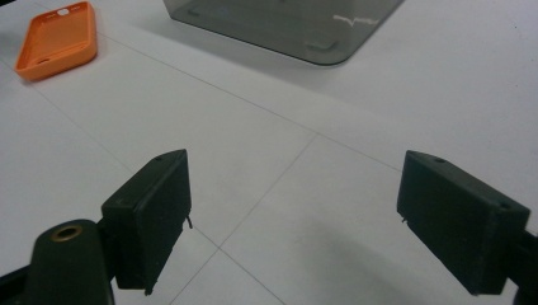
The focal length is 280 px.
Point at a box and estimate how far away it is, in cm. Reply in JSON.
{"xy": [286, 24], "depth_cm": 23.6}
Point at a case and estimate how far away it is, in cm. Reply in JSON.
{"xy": [59, 40], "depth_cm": 32.0}
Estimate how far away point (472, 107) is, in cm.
17.8
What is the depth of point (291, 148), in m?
0.178
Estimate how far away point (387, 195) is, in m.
0.148
